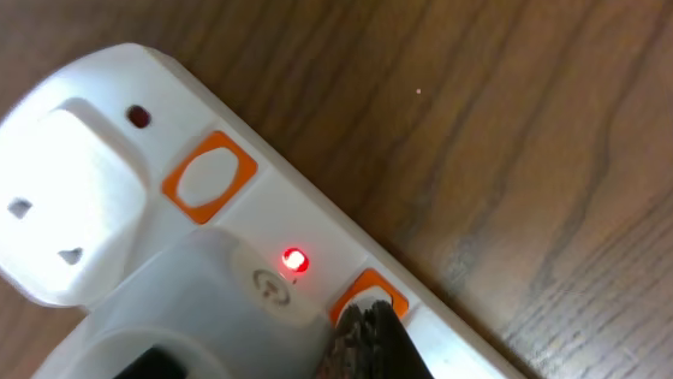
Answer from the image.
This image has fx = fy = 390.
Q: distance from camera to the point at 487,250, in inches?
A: 4.6 in.
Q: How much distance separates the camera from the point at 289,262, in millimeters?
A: 101 mm.
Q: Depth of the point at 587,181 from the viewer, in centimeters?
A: 11.1 cm.
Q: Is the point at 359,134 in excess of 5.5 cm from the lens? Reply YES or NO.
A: YES.
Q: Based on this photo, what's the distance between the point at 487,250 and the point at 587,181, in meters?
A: 0.035 m.
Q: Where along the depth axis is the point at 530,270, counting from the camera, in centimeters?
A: 11.6 cm.
